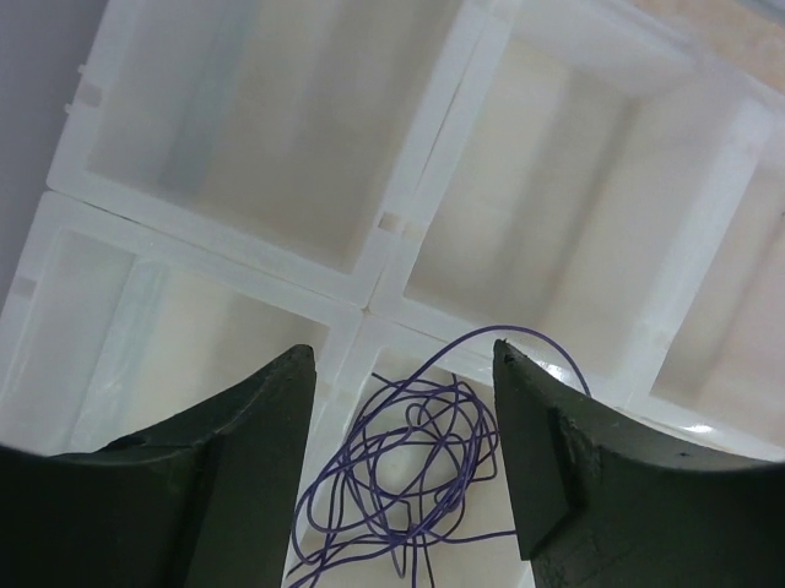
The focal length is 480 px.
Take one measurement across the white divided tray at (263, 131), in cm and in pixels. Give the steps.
Actual size ≈ 11.8 cm
Edges: (102, 23), (428, 150)
Apparent size = sqrt((428 - 102)^2 + (150 - 23)^2) = 350 px
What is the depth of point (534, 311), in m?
0.277
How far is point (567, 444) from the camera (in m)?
0.080
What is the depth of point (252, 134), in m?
0.240
